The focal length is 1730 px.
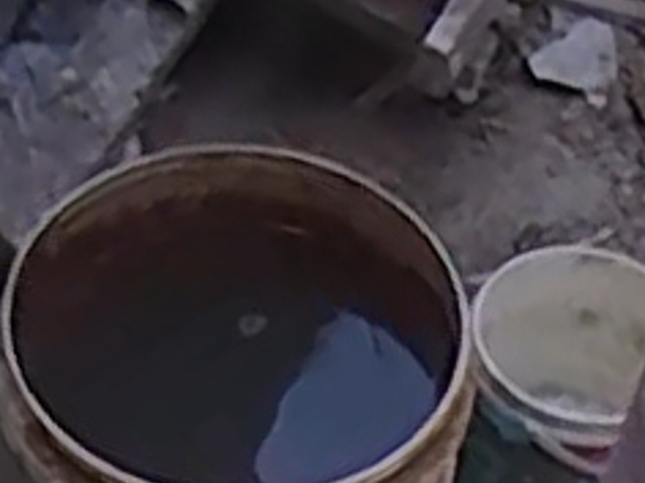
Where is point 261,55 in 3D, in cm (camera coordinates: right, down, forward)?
(-6.1, -18.2, 171.1)

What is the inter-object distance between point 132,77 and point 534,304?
1.510 ft

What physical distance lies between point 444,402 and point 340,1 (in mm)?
753

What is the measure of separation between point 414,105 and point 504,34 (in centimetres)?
13.9

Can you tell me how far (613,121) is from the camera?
1.78m

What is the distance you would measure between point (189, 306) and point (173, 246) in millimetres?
52

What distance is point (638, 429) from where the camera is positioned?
49.3cm

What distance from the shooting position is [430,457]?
1068mm

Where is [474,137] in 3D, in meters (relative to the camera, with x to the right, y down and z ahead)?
(0.151, -0.104, 1.755)

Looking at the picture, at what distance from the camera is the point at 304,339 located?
130.6cm

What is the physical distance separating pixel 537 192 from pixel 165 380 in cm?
58.1

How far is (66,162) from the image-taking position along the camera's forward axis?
156.9cm

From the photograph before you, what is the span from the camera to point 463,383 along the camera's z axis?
3.527 feet

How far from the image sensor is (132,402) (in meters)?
1.24

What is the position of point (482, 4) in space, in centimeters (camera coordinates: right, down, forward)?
(14.7, -22.0, 163.2)

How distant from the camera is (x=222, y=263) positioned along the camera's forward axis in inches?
49.57

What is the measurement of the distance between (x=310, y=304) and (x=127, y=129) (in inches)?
15.77

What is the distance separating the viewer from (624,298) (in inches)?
56.82
